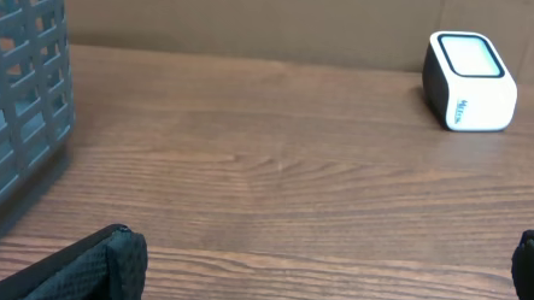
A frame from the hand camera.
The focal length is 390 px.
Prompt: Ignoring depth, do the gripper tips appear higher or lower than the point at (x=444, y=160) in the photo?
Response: lower

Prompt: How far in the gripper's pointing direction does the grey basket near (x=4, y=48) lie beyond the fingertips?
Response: 16.6 centimeters

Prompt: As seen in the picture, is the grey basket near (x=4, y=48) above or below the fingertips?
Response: above

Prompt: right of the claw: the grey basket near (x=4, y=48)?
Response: nope

